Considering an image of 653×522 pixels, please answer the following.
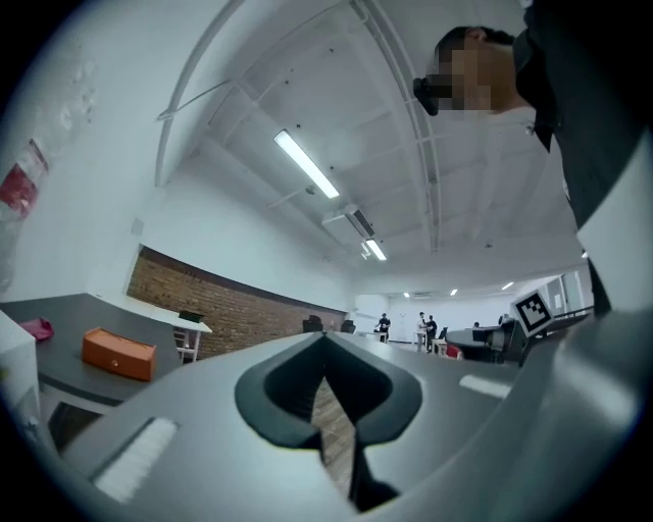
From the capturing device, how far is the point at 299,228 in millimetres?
3273

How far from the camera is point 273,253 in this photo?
8.806ft

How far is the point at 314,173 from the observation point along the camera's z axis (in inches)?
68.80

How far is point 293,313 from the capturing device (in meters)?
2.958

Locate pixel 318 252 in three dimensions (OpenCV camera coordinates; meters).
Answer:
(-0.063, -0.143, 3.710)

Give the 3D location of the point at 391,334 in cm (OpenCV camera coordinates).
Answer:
(233.4, 257.1, 459.5)

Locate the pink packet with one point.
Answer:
[37,329]

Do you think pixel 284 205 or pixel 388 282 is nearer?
pixel 284 205

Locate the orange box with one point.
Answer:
(117, 353)

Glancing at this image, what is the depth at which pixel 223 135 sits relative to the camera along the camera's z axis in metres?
1.544

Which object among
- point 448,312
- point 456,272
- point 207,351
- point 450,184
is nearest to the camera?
point 207,351

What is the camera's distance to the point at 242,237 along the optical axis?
2232 millimetres

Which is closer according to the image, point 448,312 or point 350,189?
point 350,189

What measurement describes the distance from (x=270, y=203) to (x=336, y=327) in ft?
11.342

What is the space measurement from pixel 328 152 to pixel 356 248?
2.376 metres

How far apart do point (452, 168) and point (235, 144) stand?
3.249 metres

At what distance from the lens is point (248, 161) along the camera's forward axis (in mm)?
1989

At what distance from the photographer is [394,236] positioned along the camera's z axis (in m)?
3.451

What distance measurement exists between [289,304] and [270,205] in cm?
188.8
